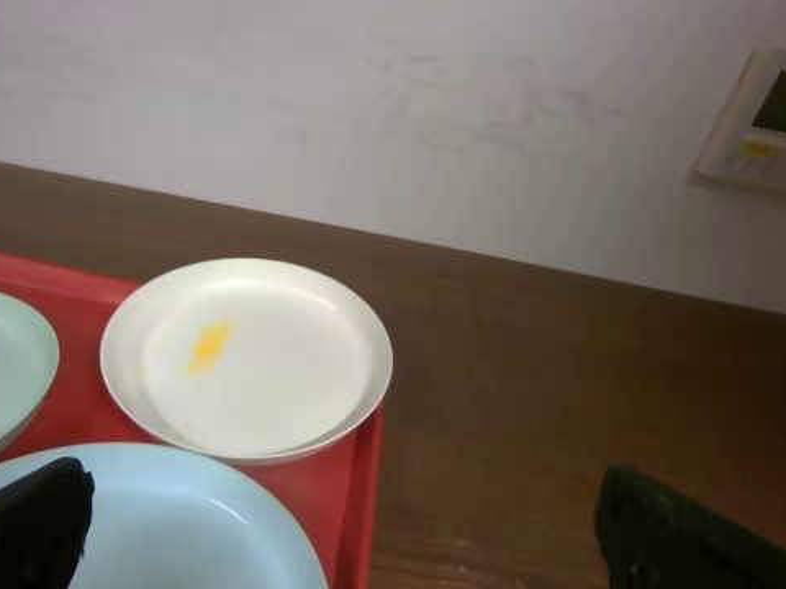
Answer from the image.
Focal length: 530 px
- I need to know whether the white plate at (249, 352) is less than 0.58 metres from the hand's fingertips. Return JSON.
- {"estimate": true}
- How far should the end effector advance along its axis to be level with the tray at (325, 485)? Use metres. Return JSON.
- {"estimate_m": 0.152}
